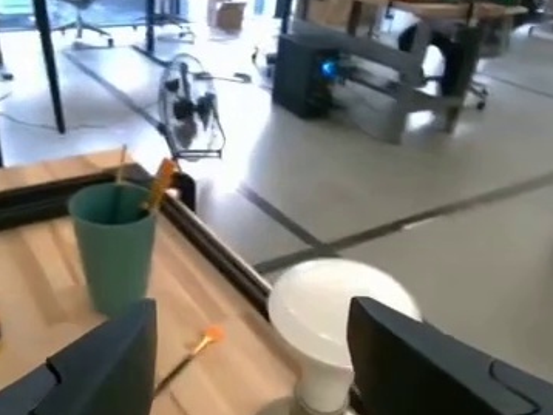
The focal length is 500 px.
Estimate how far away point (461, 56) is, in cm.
335.2
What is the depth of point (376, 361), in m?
0.092
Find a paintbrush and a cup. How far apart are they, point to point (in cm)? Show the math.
Paintbrush: pixel (213, 335), depth ≈ 51.7 cm
Cup: pixel (107, 239), depth ≈ 46.8 cm
Difference in the image plane ≈ 14.0 cm
Depth difference = 51.7 − 46.8 = 4.9 cm
Total distance = √(difference in the image plane² + depth difference²) = √(14.0² + 4.9²) = 14.8 cm
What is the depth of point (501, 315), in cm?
191.9
